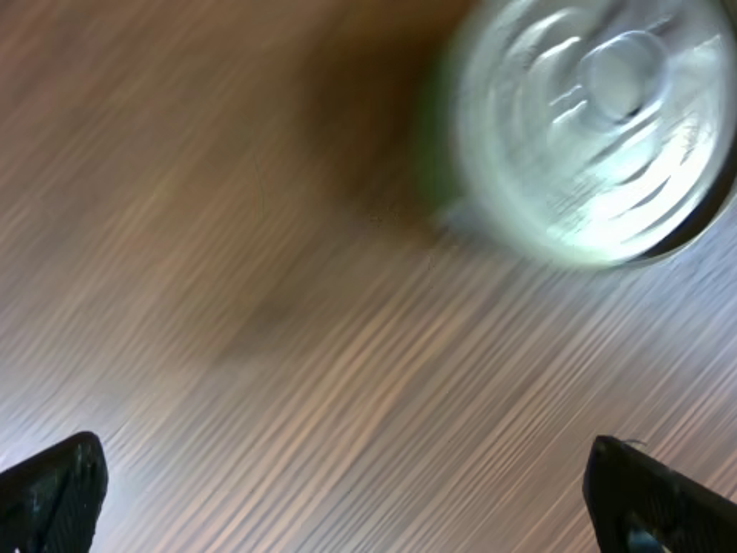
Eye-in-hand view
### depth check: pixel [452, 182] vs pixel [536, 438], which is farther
pixel [536, 438]

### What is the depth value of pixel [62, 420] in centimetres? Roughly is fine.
about 13 centimeters

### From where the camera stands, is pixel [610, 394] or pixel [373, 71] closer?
pixel [373, 71]

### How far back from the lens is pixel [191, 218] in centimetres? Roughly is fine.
about 13 centimeters

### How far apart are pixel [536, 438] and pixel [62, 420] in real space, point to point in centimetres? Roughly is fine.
about 14 centimeters

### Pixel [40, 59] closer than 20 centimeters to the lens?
yes

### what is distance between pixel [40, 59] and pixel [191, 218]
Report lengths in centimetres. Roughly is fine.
about 5 centimeters

